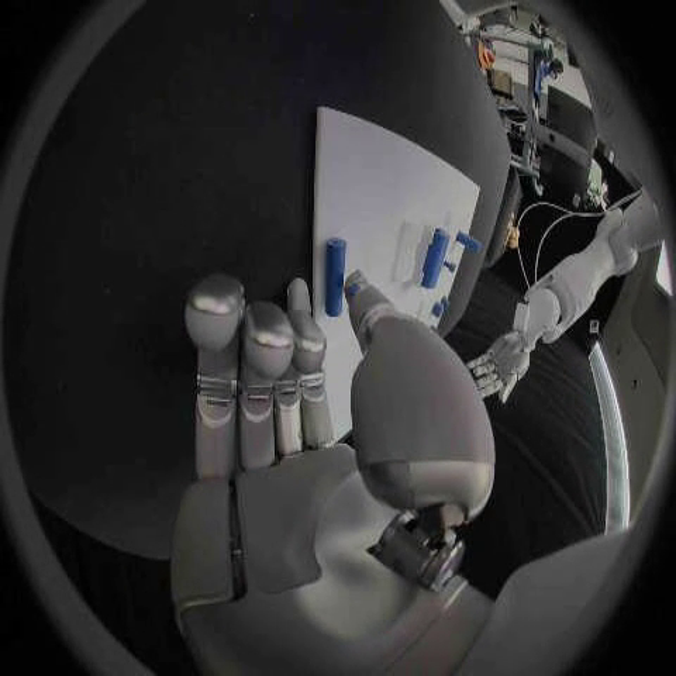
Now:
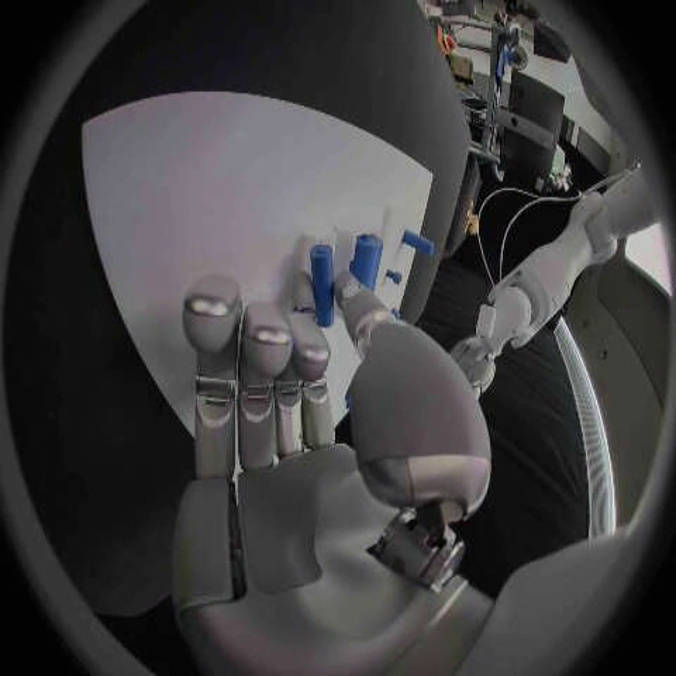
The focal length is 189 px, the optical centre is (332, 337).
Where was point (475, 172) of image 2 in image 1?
[516, 185]
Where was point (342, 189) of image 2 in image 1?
[425, 191]
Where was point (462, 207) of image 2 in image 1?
[504, 218]
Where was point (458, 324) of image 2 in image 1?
[493, 335]
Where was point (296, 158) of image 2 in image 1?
[406, 167]
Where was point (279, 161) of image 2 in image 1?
[399, 167]
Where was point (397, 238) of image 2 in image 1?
[452, 234]
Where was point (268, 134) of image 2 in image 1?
[396, 149]
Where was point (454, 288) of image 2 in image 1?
[491, 299]
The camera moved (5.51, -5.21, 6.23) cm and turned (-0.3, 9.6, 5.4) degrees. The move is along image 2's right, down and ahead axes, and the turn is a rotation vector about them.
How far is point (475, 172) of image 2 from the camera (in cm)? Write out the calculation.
In image 1: (516, 185)
Lens distortion: too large to triangulate
Estimated depth ~ 88.6 cm
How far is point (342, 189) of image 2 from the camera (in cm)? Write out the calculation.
In image 1: (425, 191)
Lens distortion: too large to triangulate
Estimated depth ~ 13.0 cm
